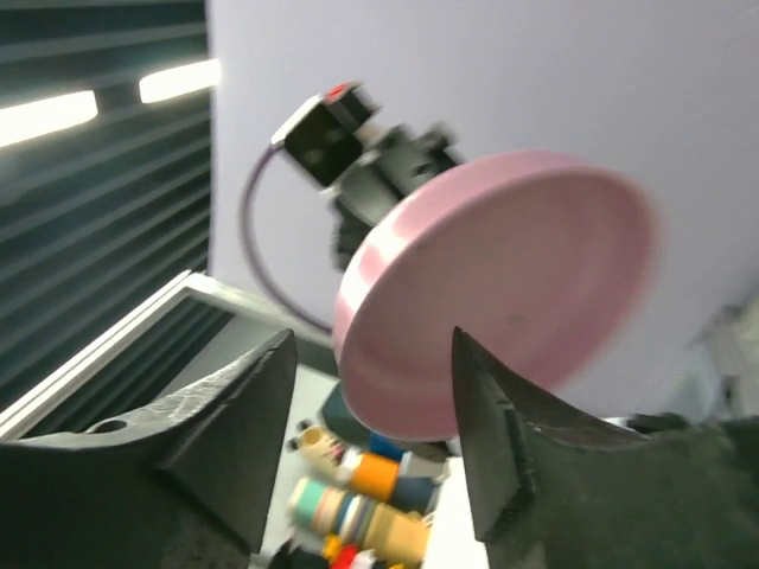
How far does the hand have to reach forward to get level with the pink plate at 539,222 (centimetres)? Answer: 4.0 centimetres
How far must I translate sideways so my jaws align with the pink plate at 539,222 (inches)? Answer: 2.3 inches right
